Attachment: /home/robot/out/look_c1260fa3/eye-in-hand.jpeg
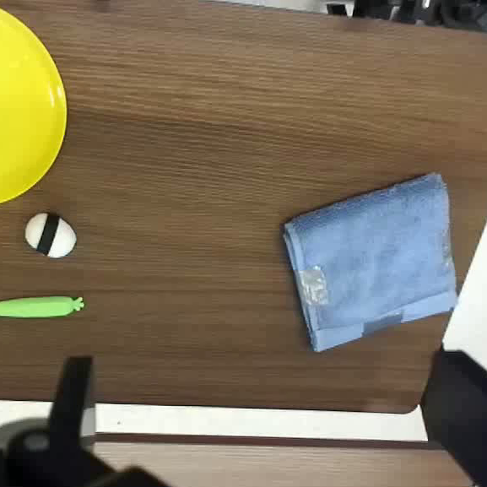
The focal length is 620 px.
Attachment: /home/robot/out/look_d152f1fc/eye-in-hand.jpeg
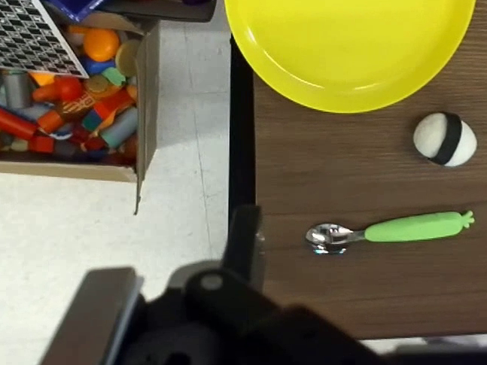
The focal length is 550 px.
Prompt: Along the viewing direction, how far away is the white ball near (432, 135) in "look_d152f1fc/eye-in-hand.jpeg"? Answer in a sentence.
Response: The range from the camera to the white ball near (432, 135) in "look_d152f1fc/eye-in-hand.jpeg" is 0.423m.

